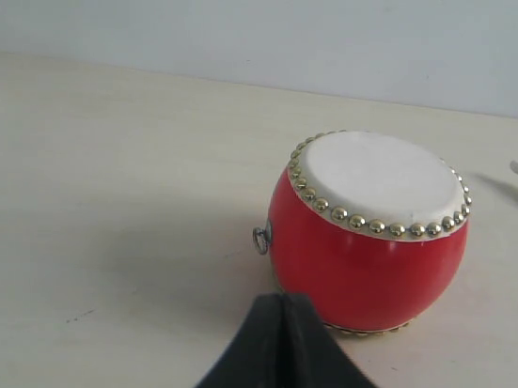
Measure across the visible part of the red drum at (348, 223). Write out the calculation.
Physical size ~ 13.1 cm
Edge pixels: (275, 188), (454, 274)
Size in the image = sqrt((454 - 275)**2 + (274 - 188)**2) = 199 px
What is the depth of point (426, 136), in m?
0.60
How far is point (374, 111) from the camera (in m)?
0.65
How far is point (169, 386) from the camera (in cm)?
28.0
